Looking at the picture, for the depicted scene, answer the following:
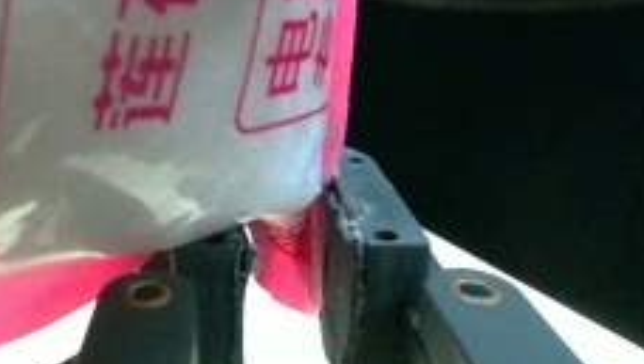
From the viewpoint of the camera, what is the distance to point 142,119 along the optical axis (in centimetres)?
6.0

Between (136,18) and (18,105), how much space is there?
0.013m

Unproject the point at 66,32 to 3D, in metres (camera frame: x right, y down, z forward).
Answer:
(-0.022, -0.013, 0.049)

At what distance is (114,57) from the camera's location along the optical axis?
0.054m

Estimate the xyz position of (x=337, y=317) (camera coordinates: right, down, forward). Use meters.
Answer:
(0.002, 0.018, 0.084)

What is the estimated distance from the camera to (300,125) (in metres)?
0.075

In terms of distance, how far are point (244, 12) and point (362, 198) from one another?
0.120 ft

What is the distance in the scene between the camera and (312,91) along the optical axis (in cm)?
7.4

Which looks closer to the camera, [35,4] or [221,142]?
[35,4]

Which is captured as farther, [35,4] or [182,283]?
[182,283]

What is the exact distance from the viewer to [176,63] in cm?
5.9

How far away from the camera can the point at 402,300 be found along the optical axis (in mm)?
79

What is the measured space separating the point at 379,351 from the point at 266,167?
0.028 m

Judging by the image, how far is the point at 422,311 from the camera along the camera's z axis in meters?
0.074

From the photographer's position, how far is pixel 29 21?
0.153ft

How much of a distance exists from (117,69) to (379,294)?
0.042 m

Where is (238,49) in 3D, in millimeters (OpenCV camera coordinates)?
(-9, -14, 63)

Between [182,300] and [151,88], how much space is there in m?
0.025

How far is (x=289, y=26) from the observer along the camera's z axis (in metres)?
0.066
